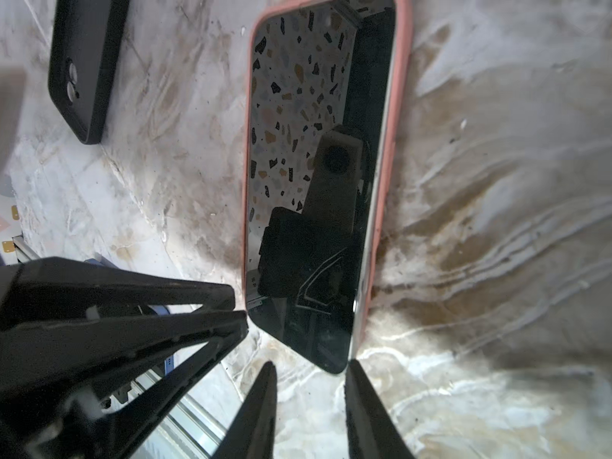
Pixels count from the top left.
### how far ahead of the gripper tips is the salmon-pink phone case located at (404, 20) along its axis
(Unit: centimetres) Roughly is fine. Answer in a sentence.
In the gripper's forward direction, the gap from the tips to the salmon-pink phone case measures 5 cm.

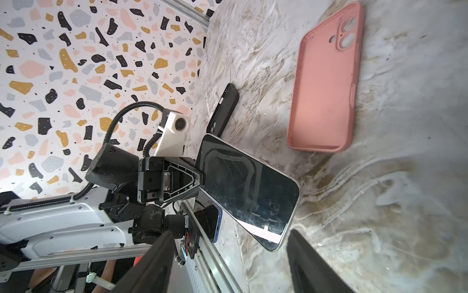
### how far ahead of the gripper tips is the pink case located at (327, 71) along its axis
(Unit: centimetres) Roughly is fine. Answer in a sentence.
In the gripper's forward direction, the gap from the tips to the pink case measures 15 cm.

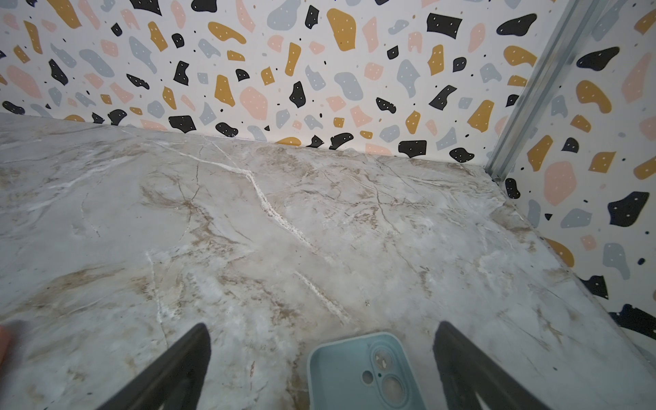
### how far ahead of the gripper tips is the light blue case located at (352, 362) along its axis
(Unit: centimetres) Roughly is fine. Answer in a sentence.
In the gripper's forward direction, the gap from the tips to the light blue case measures 4 cm.

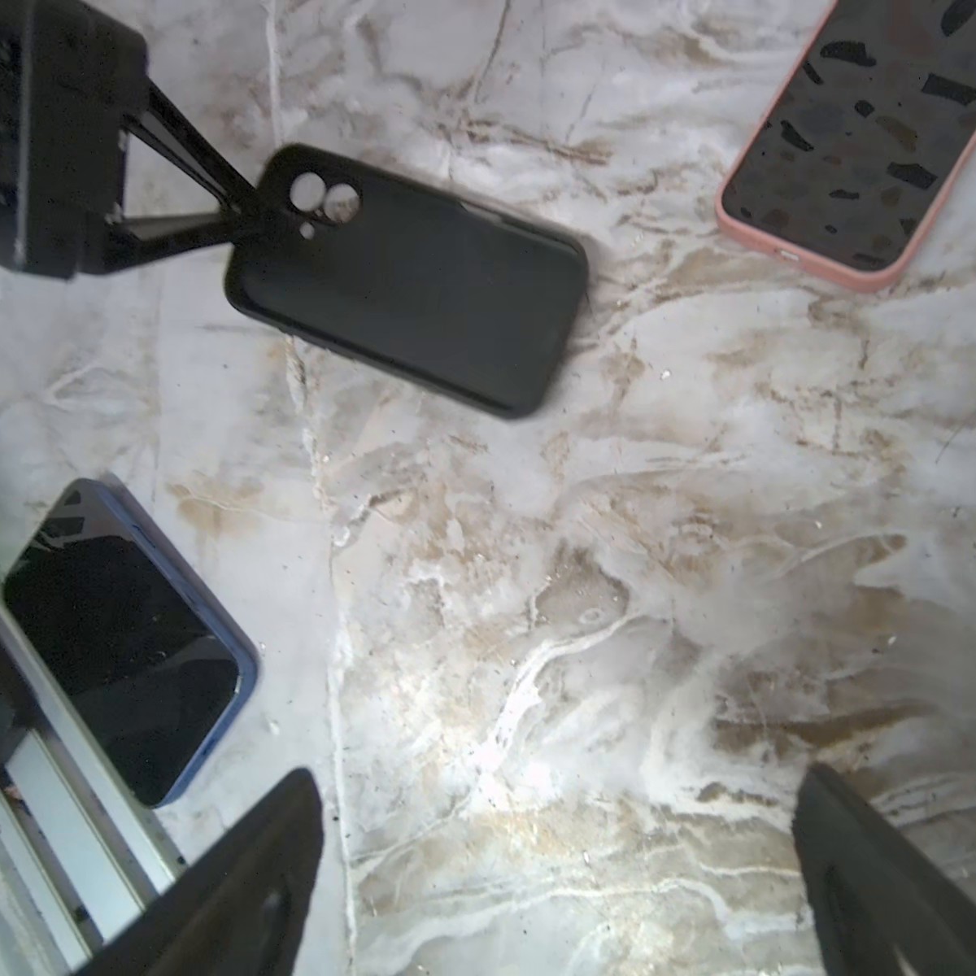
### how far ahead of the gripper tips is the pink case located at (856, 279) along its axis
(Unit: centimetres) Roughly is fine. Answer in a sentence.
In the gripper's forward direction, the gap from the tips to the pink case measures 14 cm.

